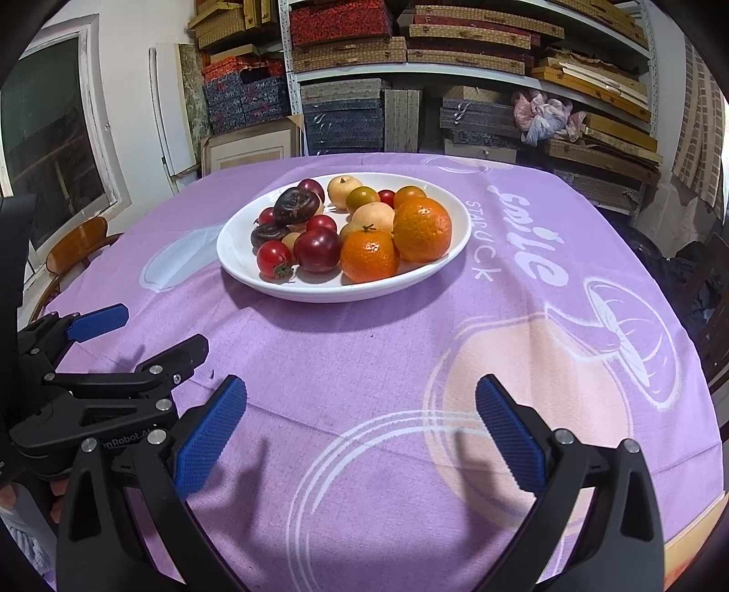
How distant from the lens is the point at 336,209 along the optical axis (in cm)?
33.8

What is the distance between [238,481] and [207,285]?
196 mm

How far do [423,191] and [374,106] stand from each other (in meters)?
1.122

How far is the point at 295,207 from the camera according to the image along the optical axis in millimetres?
257

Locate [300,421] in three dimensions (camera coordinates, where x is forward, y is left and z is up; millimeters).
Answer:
(152, 36, -72)

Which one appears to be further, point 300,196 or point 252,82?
point 252,82

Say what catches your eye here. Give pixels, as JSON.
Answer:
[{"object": "shelf boxes", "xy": [346, 50]}]

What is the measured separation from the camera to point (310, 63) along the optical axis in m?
0.945

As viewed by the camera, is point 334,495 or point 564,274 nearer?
point 334,495

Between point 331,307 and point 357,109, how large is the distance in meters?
1.272

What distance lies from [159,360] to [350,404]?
111 millimetres

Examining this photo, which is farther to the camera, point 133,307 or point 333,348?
point 133,307

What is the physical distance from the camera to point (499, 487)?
110 mm

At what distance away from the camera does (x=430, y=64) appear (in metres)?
0.867

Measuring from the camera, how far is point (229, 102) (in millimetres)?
1187

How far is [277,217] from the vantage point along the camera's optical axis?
0.863ft

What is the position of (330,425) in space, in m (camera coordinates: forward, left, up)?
(0.150, 0.017, -0.072)

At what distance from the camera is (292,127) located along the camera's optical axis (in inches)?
44.80
